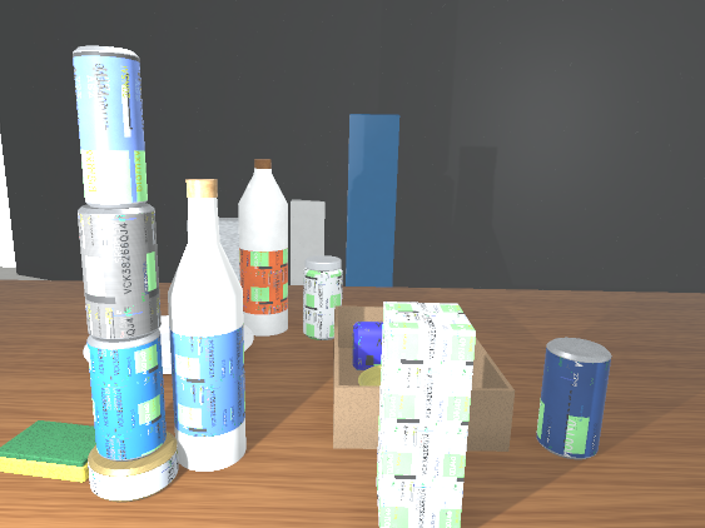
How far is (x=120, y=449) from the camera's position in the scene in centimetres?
48.6

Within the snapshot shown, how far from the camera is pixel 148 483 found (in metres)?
0.491

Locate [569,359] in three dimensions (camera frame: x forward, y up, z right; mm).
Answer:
(566, -103, 232)

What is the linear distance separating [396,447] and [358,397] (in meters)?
0.140

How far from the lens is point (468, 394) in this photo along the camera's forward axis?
0.431 m

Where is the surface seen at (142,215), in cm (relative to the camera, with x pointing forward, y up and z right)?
(45.7, 4.3, -18.8)

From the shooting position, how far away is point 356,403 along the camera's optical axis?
0.580 metres

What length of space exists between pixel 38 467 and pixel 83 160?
0.317 metres

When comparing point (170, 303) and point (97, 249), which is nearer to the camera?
point (97, 249)

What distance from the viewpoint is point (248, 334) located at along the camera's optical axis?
34.86 inches

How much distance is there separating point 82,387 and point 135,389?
29.8 centimetres

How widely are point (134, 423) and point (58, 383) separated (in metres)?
0.318

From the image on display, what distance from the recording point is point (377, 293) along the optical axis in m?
1.220

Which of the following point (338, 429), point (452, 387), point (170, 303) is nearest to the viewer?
point (452, 387)

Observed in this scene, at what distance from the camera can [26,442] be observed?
53.7cm

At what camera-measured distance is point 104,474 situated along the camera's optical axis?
480 mm

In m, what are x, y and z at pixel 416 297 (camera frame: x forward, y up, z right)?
(1.198, -0.077, 0.146)

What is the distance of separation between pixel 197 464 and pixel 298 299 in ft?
2.062

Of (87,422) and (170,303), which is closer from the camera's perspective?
(170,303)

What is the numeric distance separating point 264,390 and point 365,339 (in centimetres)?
16.0

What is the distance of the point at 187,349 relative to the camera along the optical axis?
51.2 centimetres

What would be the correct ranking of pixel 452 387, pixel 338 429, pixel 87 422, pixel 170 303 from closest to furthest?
1. pixel 452 387
2. pixel 170 303
3. pixel 338 429
4. pixel 87 422
